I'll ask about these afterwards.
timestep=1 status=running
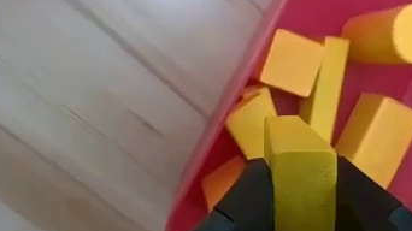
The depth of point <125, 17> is 23 centimetres.
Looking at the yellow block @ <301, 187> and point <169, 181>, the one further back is point <169, 181>.
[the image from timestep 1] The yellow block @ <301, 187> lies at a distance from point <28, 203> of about 20 centimetres.
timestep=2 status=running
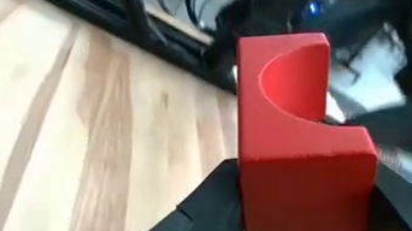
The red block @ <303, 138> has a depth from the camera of 8 centimetres.
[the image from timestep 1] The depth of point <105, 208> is 24 centimetres.
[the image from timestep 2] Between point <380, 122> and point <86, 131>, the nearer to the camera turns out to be point <380, 122>.
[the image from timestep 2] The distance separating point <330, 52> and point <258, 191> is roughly 13 centimetres.
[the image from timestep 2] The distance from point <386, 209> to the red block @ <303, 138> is 2 centimetres.
